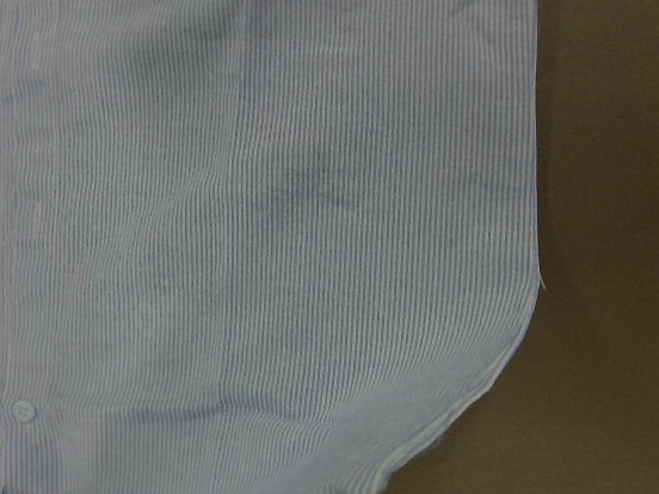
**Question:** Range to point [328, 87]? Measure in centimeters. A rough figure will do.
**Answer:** Roughly 28 centimeters from the viewpoint.

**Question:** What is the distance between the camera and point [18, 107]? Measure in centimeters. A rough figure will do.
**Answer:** It's roughly 30 centimeters from the lens.

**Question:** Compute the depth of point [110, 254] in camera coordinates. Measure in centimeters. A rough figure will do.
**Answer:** That's 29 centimeters.

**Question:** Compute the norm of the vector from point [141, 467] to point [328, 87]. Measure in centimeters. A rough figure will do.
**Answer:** They're about 22 centimeters apart.

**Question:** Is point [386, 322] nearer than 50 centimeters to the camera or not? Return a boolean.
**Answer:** true

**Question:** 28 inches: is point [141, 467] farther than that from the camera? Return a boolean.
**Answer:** false

